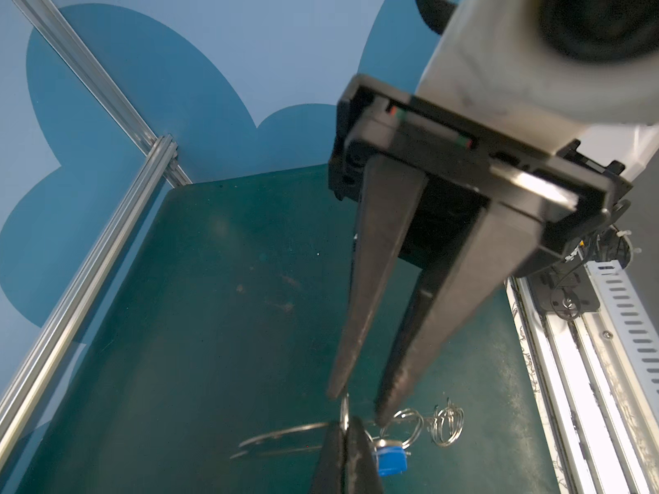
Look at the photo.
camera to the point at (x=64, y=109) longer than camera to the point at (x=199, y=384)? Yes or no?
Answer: yes
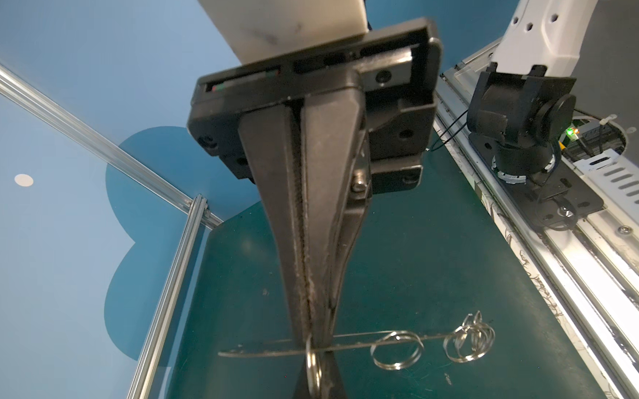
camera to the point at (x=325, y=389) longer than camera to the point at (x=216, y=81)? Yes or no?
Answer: no
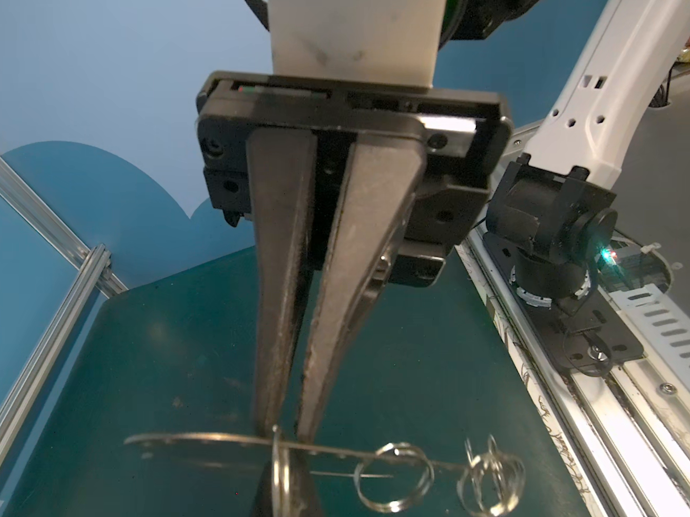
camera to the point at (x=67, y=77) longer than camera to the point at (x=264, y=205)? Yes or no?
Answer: yes
